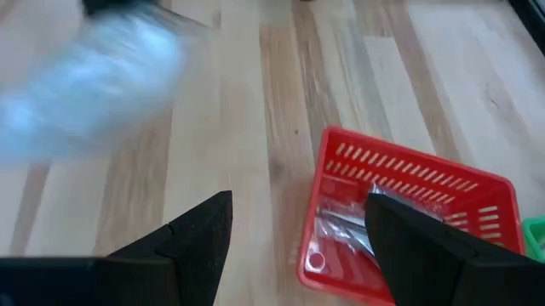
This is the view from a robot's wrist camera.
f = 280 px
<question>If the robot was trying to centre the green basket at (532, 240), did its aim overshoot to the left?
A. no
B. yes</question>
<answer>B. yes</answer>
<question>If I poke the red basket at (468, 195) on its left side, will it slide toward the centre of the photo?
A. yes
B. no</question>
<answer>B. no</answer>
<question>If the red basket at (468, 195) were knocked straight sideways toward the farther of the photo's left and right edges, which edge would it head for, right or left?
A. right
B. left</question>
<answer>B. left</answer>
